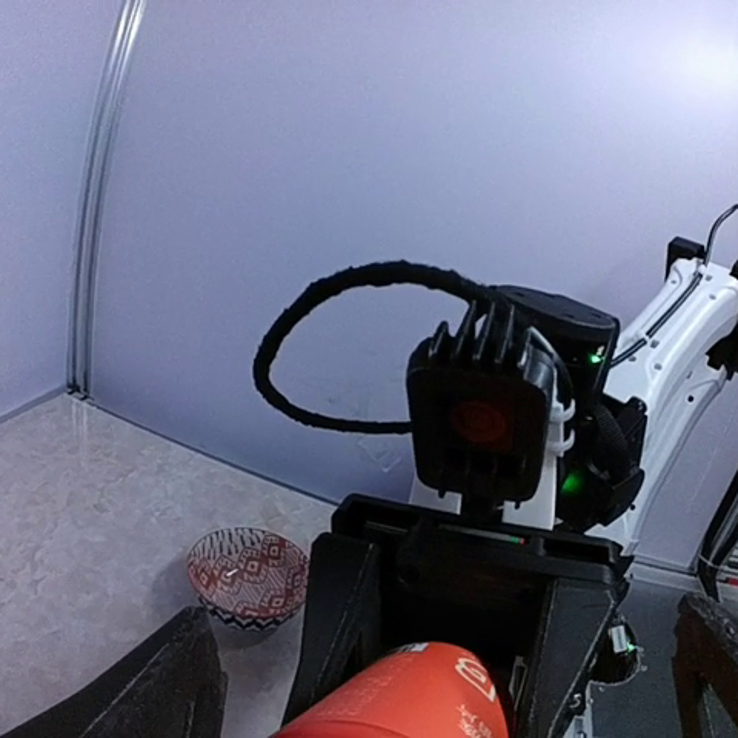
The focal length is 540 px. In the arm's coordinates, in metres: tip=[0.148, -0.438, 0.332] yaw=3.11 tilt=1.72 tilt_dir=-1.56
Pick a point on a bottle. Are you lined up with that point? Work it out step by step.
Bottle: pixel (408, 700)
Going straight down, the gripper lands at: (425, 691)
Gap right in the picture: about -0.003 m
Gap up in the picture: about -0.004 m
Picture right, in the arm's axes = (cos(yaw), sin(yaw)) = (cos(3.11), sin(3.11)) = (-1.000, 0.032)
Picture up, in the arm's axes = (-sin(yaw), cos(yaw)) = (-0.032, -1.000)
Move = gap right * picture right + gap up * picture up = -0.003 * (-1.000, 0.032) + (-0.004) * (-0.032, -1.000) = (0.003, 0.004) m
New position = tip + move = (0.148, -0.438) + (0.003, 0.004) = (0.151, -0.434) m
Distance to move = sqrt(0.003^2 + 0.004^2) = 0.005 m
Lined up (within 0.02 m)? 0.005 < 0.02, so yes
